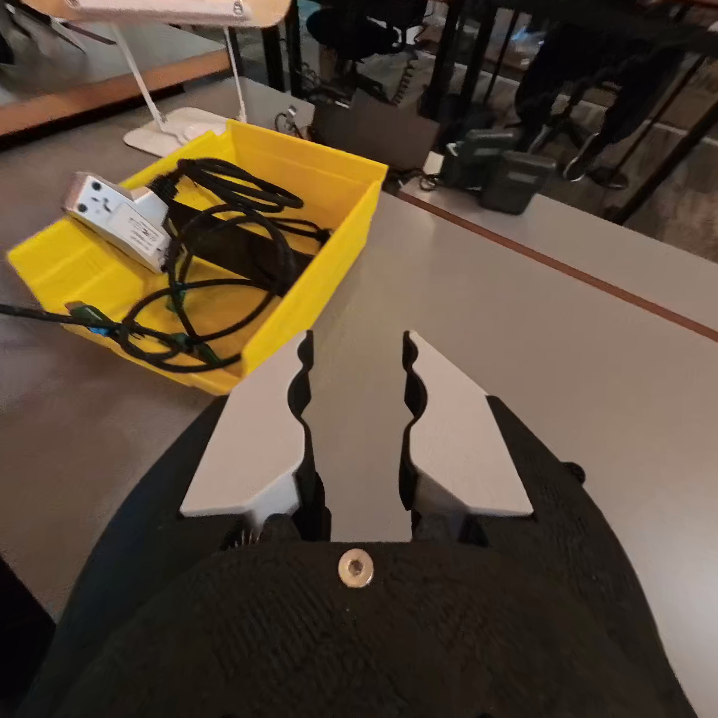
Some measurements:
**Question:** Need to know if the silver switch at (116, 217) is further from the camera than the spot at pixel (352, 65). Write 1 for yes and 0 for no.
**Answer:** 0

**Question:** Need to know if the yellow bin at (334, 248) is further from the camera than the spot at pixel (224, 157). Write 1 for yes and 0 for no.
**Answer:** 0

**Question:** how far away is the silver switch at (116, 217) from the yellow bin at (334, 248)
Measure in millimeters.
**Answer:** approximately 196 millimeters

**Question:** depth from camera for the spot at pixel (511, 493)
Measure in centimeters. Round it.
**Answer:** approximately 7 centimeters

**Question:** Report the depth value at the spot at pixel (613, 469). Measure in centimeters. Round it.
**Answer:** approximately 28 centimeters

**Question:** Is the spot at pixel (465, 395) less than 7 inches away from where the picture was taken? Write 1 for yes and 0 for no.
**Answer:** 1

